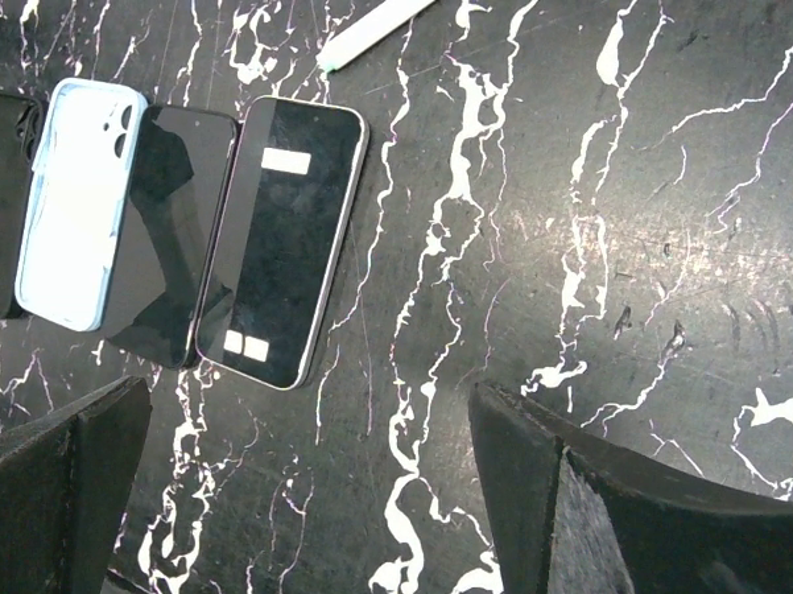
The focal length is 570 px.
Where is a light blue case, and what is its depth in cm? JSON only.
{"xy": [91, 126], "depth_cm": 35.8}
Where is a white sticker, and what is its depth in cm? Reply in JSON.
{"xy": [279, 159], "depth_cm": 29.7}
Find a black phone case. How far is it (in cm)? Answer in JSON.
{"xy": [7, 122], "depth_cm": 39.2}
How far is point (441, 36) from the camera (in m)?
0.272
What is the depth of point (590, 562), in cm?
8.1
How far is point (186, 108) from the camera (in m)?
0.328
